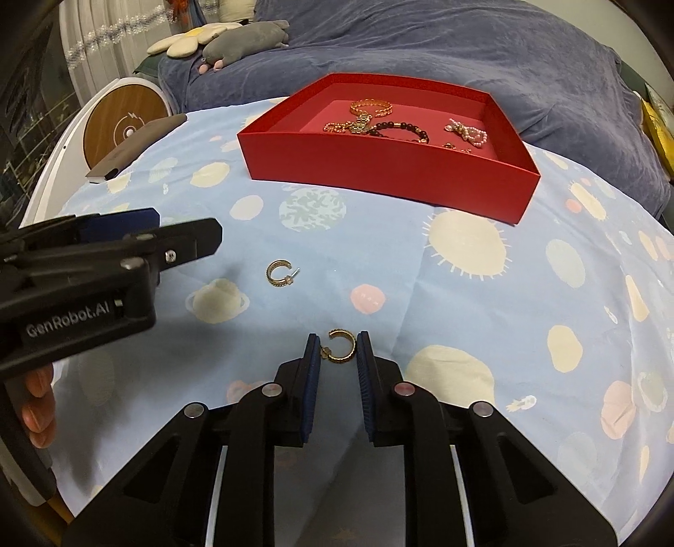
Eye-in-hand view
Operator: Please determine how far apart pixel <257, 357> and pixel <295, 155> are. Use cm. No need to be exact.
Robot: 15 centimetres
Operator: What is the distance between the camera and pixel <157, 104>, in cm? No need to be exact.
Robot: Close to 75 centimetres.
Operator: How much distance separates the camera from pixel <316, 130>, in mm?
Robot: 274 millimetres.
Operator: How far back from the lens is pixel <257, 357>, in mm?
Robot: Approximately 129 millimetres.
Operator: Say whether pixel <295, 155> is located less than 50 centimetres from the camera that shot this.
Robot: yes
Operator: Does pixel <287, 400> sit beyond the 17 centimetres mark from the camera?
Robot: no
